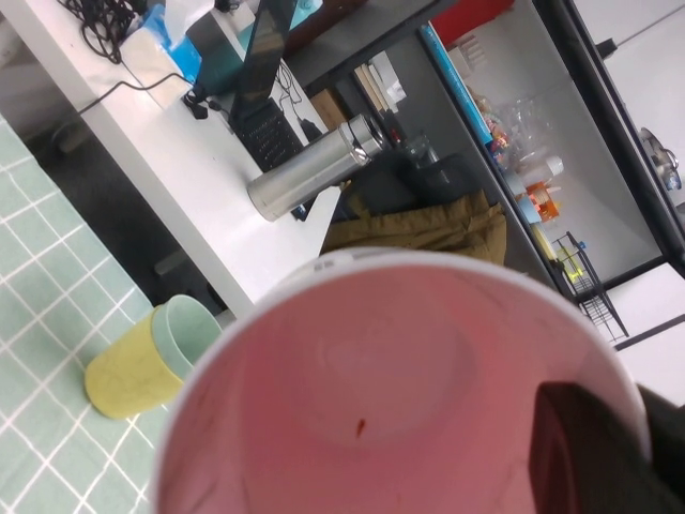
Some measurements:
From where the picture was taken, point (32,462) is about 45.3 cm away.
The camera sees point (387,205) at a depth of 181.8 cm.
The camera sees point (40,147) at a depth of 187.2 cm.
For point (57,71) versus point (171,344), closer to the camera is point (171,344).
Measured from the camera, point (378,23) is 257.1 cm away.
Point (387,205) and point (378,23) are 108.6 cm apart.
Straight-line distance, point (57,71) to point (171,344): 47.5 cm.
